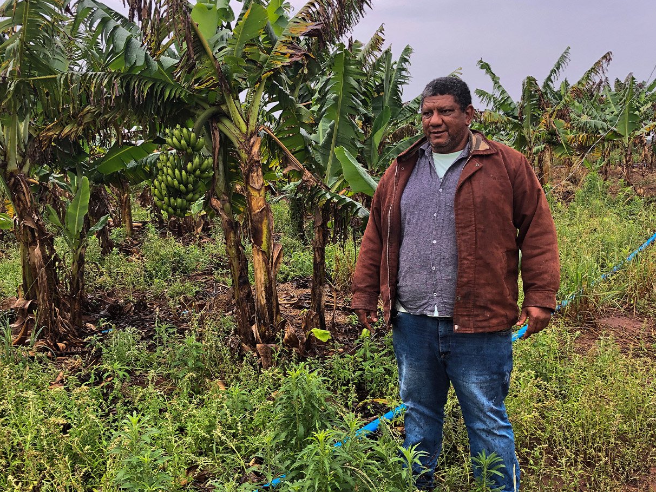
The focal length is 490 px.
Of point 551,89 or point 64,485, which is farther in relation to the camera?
point 551,89

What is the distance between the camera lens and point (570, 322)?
5393 mm

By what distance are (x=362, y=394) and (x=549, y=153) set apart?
1454cm

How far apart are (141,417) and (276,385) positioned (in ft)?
3.67

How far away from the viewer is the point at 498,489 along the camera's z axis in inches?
90.6

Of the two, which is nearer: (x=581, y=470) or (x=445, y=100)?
(x=445, y=100)

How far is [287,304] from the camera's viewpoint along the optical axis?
600 cm

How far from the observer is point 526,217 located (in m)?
2.38

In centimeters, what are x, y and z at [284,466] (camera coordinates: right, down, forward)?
(-22, 109, 242)

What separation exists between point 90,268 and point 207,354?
4034 mm

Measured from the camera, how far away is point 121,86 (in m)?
3.78

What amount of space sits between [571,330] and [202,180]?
12.9ft

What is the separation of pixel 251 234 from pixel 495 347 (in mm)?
2306

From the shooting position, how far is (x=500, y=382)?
7.82 feet

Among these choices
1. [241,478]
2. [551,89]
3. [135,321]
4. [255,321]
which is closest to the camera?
[241,478]

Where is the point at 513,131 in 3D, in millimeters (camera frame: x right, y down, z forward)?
(5387, -3335, 14823)

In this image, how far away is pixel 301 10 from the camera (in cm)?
411

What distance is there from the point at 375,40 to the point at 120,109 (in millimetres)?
4384

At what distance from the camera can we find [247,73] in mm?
3992

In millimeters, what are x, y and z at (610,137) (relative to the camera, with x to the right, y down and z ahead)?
(7590, -2936, 13863)

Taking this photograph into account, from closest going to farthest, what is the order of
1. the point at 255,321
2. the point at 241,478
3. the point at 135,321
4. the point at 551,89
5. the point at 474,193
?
the point at 474,193
the point at 241,478
the point at 255,321
the point at 135,321
the point at 551,89

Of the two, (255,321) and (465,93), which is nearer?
(465,93)

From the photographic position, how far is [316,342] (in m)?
4.63
